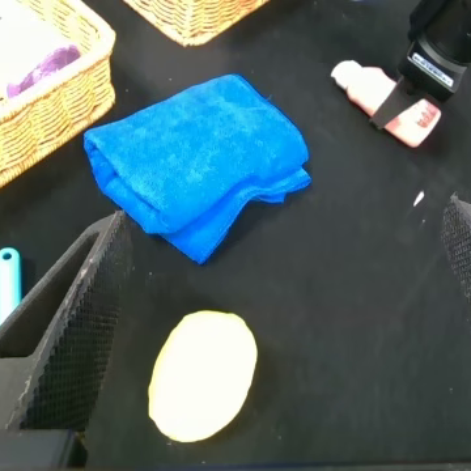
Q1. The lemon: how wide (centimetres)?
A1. 5.9 centimeters.

